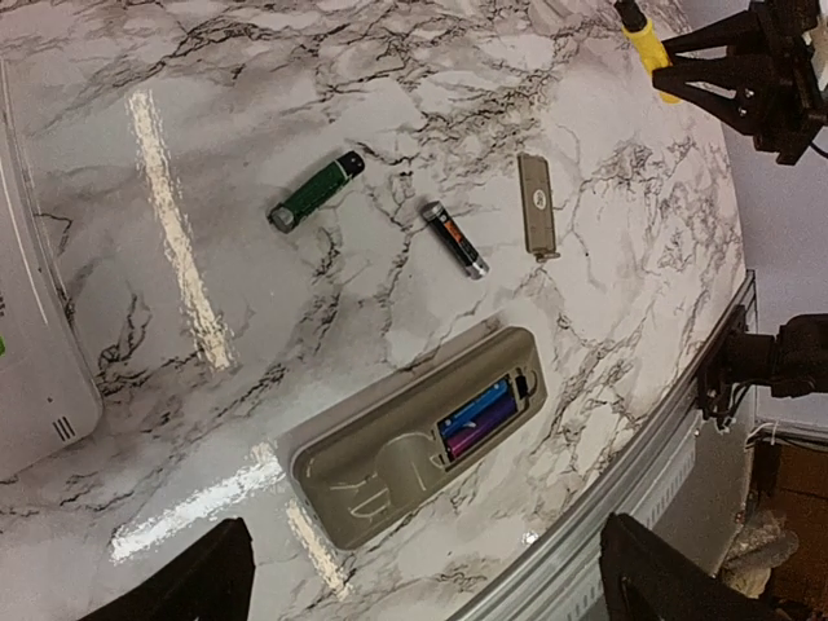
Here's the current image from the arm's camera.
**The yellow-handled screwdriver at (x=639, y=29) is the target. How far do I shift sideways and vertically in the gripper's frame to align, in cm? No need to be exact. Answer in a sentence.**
It's 12cm right and 16cm up.

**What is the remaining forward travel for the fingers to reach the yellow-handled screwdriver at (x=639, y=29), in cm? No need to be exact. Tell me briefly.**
Close to 17cm.

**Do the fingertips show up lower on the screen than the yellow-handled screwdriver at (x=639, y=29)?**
Yes.

